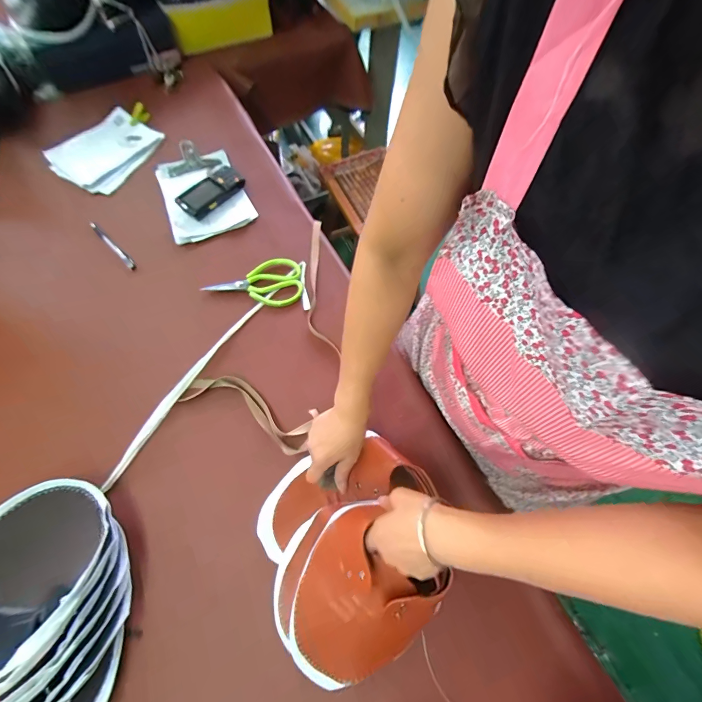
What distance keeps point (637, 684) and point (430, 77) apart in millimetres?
1698

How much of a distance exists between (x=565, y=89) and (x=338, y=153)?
5.996 feet

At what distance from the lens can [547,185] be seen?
0.603 feet

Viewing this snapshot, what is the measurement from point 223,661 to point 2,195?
3.420 feet

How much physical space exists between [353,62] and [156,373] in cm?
127.8

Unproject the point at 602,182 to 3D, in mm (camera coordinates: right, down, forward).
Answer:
(122, -82, 164)

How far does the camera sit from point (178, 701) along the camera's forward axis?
0.457 meters

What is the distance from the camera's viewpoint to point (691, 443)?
17.1cm

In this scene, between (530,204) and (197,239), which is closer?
(530,204)

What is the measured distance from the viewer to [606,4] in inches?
5.64

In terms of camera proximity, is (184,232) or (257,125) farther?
(257,125)

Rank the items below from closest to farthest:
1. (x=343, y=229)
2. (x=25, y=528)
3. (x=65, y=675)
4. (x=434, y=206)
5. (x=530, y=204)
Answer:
(x=530, y=204) < (x=434, y=206) < (x=65, y=675) < (x=25, y=528) < (x=343, y=229)

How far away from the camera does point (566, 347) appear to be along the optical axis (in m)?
0.183

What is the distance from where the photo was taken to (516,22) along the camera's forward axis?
16.2cm

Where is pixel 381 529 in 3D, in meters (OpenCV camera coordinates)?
(0.036, 0.209, 0.396)

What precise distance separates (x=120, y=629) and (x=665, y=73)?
694 mm

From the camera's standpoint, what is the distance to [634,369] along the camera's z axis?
15.1cm

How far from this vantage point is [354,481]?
0.515 m

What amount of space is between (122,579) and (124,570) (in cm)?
1.0

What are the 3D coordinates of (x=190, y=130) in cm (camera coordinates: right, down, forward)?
(-43.6, -59.8, 92.0)

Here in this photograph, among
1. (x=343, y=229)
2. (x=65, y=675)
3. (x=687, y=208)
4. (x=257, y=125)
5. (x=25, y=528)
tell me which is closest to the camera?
(x=687, y=208)

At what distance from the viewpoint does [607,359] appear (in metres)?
0.162
